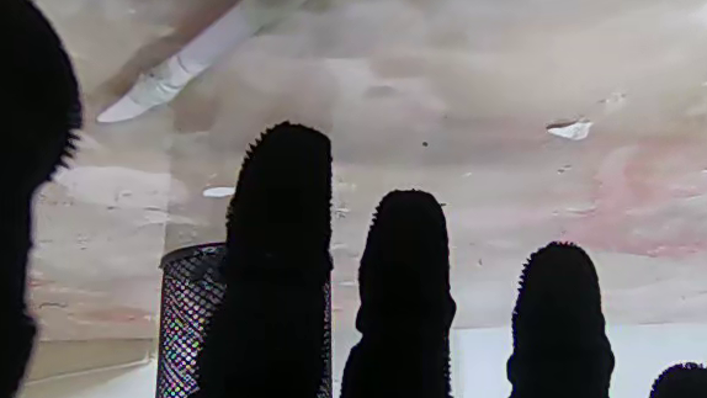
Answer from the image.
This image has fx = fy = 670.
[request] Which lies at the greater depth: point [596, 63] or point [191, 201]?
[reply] point [191, 201]
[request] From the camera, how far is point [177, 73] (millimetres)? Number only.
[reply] 160
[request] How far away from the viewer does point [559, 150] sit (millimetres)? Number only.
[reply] 218
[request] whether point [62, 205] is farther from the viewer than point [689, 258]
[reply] Nope.
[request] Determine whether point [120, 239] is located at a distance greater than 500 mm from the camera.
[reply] Nope.
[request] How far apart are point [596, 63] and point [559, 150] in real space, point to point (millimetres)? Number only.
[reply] 58
